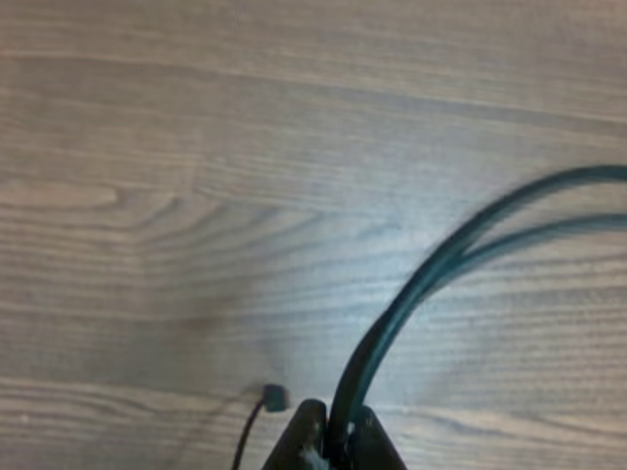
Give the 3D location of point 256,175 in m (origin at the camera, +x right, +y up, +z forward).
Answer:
(-0.038, 0.040, 0.369)

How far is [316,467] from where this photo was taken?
0.232 ft

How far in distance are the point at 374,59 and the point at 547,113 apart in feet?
0.434

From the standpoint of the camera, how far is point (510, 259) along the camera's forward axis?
0.371m

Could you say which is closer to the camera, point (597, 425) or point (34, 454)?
point (34, 454)

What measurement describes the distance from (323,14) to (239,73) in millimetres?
75

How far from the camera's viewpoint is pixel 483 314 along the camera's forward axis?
1.195 feet

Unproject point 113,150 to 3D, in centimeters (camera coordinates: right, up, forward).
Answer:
(-13.0, 5.6, 36.5)

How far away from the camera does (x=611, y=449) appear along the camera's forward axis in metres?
0.356

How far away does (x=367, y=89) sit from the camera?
1.256 ft

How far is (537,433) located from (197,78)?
0.331m

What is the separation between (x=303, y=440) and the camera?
76 millimetres

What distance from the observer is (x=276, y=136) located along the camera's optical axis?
0.373 metres

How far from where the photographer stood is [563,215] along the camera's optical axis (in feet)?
1.241

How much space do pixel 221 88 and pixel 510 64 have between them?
8.24 inches

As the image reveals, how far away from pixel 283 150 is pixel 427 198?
0.104 meters

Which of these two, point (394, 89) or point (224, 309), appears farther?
point (394, 89)

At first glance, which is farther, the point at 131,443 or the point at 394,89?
the point at 394,89

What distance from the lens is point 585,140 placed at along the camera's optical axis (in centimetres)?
38.8

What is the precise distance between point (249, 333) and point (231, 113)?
0.148 meters

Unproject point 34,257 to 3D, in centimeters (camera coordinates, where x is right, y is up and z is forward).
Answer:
(-17.4, -1.4, 35.1)
